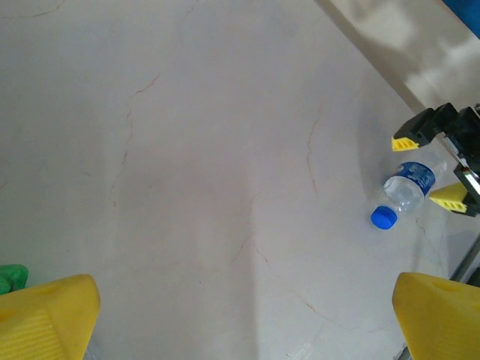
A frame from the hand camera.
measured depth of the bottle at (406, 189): 16.9 inches.
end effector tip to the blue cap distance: 14.6 inches.
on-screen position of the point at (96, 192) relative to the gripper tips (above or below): Above.
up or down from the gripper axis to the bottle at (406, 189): Down.
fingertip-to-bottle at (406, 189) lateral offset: 9.4 inches right.
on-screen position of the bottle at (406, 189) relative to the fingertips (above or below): Above.
